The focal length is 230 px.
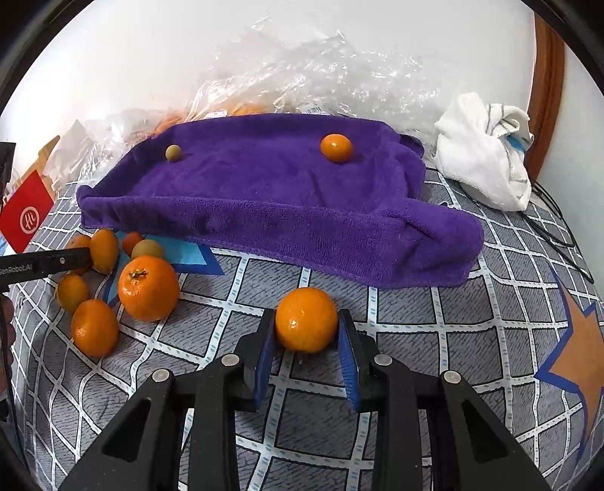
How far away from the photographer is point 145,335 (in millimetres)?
116

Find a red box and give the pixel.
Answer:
[26,211]

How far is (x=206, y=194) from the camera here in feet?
0.667

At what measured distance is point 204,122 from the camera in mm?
287

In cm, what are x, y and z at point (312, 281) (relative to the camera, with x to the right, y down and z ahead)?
(0.4, 1.5, 14.3)

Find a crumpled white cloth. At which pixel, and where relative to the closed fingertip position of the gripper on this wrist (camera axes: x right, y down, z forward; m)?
(487, 155), offset (0.177, -0.138, 0.033)

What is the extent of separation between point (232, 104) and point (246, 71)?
2.77 inches

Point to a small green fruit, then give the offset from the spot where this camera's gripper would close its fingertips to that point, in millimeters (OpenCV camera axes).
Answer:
(173, 152), offset (-181, -177, 124)

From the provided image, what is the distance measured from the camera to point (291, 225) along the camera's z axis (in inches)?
5.39

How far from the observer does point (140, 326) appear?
121 mm

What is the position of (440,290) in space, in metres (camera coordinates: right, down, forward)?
(0.087, 0.022, 0.133)

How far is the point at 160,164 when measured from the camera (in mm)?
264

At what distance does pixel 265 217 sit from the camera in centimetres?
13.8

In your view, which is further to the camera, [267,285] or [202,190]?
[202,190]

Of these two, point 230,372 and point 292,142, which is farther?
point 292,142

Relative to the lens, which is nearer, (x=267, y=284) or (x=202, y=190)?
(x=267, y=284)

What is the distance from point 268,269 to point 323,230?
45 mm

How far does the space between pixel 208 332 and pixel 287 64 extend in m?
0.418

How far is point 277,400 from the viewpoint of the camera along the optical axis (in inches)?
3.80

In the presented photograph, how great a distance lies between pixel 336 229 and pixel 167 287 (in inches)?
4.12
